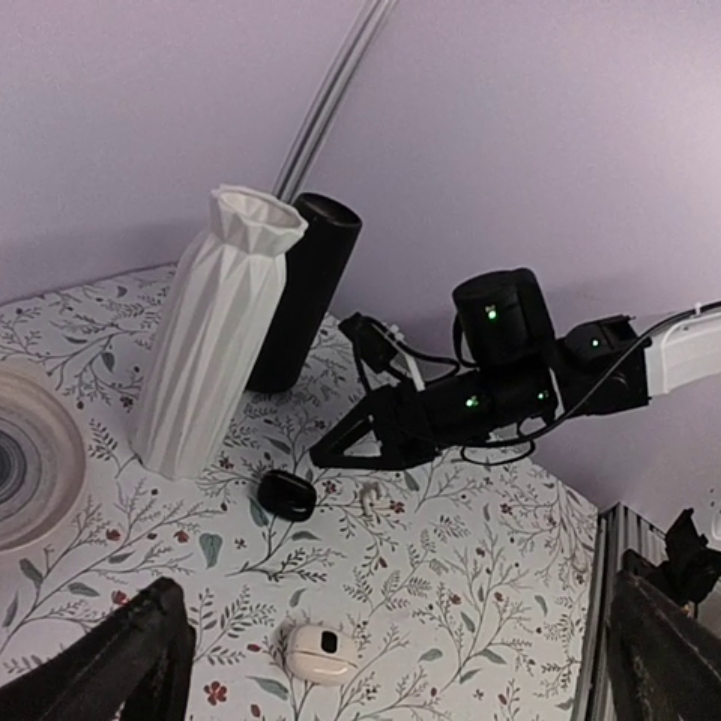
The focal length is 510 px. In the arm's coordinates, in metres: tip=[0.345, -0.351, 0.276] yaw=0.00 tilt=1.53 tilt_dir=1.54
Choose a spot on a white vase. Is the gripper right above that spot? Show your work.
White vase: at (230, 277)
Spot straight below the gripper: below the picture
Error right in the picture ≈ -0.088 m
Error up in the picture ≈ 0.241 m
Picture right, in the arm's axes = (cos(yaw), sin(yaw)) = (cos(0.00), sin(0.00)) = (1.000, 0.000)
Picture up, in the arm's axes = (-sin(yaw), cos(yaw)) = (0.000, 1.000)
Move = error right × picture right + error up × picture up = -0.088 × (1.000, 0.000) + 0.241 × (0.000, 1.000) = (-0.088, 0.241) m
New position = tip + move = (0.345, -0.351) + (-0.088, 0.241) = (0.257, -0.110) m
Length of the move = √((-0.088)² + 0.241²) = 0.257 m
Lined up (within 0.02 m)? 0.257 ≥ 0.02, so no
